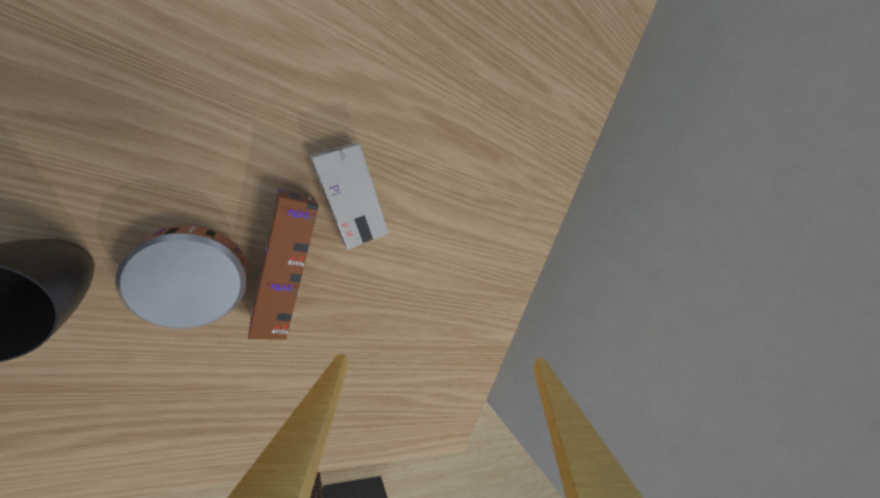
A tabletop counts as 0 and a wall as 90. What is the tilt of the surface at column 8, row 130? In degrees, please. 0°.
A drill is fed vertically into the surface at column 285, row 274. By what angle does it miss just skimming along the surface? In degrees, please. 90°.
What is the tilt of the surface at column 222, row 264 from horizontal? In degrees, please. 0°.
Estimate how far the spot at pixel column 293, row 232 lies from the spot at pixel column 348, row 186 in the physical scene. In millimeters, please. 65 mm.
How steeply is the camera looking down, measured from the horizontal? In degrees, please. 57°.
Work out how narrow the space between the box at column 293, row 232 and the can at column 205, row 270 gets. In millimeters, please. 10 mm.
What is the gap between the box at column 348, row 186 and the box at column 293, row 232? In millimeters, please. 10 mm.
